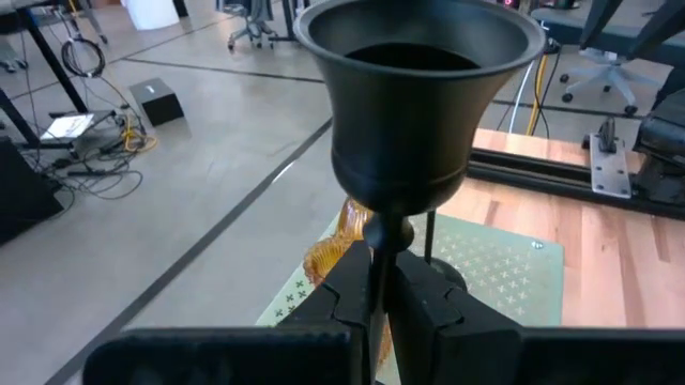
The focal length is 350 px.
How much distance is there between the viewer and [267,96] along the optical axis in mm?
3107

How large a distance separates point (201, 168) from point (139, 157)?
56.8 centimetres

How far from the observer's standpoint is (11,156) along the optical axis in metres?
1.828

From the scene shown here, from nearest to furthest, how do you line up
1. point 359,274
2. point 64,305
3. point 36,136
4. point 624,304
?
1. point 359,274
2. point 624,304
3. point 64,305
4. point 36,136

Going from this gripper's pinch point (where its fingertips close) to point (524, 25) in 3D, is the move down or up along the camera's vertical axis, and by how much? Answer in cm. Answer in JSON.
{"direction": "up", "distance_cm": 5.5}

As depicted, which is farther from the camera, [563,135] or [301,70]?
[301,70]

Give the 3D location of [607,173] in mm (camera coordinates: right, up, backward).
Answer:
(429, 36, -562)

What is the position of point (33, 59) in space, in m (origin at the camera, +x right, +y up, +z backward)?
(-3.515, 1.537, -3.868)

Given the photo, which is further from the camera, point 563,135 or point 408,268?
point 563,135

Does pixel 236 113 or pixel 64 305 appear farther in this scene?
pixel 236 113

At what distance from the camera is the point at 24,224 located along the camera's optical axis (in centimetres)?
194.3

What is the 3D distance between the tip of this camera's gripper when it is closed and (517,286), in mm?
230

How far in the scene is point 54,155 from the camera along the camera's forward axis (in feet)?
8.190

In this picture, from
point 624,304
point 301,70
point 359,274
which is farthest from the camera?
point 301,70

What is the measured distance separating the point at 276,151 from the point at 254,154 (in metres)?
0.158

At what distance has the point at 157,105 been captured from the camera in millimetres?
2816

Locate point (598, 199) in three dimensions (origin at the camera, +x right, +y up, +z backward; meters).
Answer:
(0.397, -0.006, -0.538)

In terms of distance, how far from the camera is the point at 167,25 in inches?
204.32

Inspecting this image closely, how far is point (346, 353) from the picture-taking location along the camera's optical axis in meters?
0.035

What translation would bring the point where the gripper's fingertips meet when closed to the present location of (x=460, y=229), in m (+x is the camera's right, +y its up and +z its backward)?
(0.105, -0.015, -0.236)

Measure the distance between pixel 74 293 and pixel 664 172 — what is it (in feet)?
6.908

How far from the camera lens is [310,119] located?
2713 millimetres

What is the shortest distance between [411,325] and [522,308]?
0.801 feet

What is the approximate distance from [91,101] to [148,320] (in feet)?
8.655

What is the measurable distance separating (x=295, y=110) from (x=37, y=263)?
6.279 feet

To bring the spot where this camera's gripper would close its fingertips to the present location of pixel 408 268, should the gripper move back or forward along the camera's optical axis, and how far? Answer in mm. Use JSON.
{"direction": "back", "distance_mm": 25}

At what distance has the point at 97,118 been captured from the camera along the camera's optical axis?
8.922 feet
